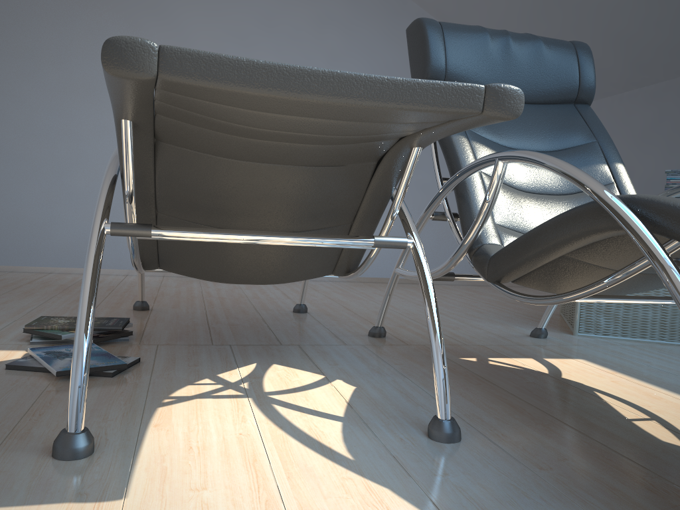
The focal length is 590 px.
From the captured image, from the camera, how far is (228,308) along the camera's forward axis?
117 inches

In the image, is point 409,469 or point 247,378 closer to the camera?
point 409,469

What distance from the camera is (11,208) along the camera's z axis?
3.99m

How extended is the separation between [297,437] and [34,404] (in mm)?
638

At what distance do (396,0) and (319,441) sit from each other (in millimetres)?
4113

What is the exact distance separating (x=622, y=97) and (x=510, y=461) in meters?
3.80

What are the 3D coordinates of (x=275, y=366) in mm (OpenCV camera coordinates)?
(-203, 351, 1846)

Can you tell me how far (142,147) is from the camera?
135 cm

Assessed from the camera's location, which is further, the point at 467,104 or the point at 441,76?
the point at 441,76

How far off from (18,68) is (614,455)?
4.19 meters

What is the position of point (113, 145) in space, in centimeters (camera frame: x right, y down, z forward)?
(-159, -77, 413)

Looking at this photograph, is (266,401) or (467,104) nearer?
(467,104)

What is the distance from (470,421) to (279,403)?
472mm

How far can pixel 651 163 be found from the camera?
3.94m

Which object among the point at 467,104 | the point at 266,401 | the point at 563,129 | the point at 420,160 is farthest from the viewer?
the point at 420,160

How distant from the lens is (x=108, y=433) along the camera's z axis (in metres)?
1.22

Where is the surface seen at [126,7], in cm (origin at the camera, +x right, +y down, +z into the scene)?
(-148, -172, 409)

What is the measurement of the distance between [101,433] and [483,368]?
123 cm

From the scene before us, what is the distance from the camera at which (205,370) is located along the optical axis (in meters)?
1.75

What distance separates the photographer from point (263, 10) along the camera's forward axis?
14.2 feet

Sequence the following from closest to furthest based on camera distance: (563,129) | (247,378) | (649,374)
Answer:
1. (247,378)
2. (649,374)
3. (563,129)

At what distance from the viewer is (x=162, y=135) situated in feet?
4.30

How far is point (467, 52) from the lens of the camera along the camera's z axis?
218 centimetres
